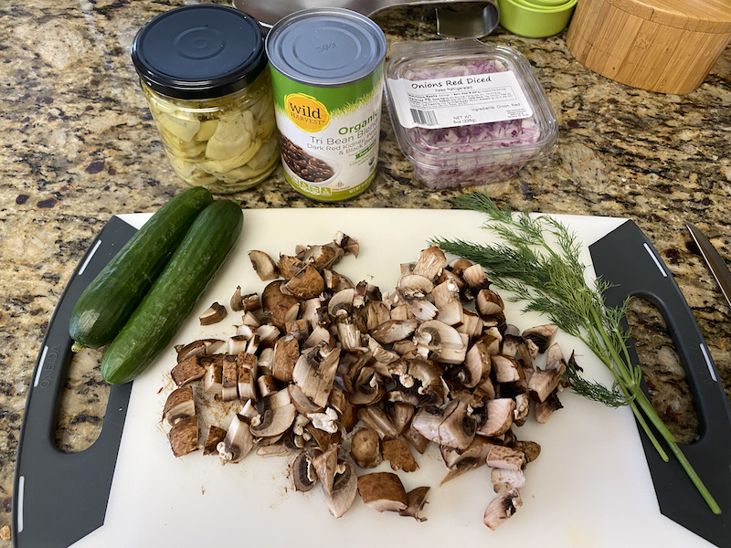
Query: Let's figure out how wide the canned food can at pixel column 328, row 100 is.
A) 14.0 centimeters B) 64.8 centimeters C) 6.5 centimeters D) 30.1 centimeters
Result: C)
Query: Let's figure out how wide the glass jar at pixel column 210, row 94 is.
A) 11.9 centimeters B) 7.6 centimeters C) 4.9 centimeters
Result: B)
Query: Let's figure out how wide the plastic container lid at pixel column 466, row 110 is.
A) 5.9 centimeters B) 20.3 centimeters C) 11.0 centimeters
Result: C)
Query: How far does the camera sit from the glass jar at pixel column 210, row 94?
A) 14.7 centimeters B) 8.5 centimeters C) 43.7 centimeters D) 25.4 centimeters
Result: C)
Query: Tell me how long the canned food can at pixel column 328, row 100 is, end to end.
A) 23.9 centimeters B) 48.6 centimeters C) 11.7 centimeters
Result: C)
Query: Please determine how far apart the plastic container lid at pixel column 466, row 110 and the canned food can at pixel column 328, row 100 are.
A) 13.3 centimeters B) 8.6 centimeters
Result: A)
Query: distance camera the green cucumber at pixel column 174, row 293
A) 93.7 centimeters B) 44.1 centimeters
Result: B)
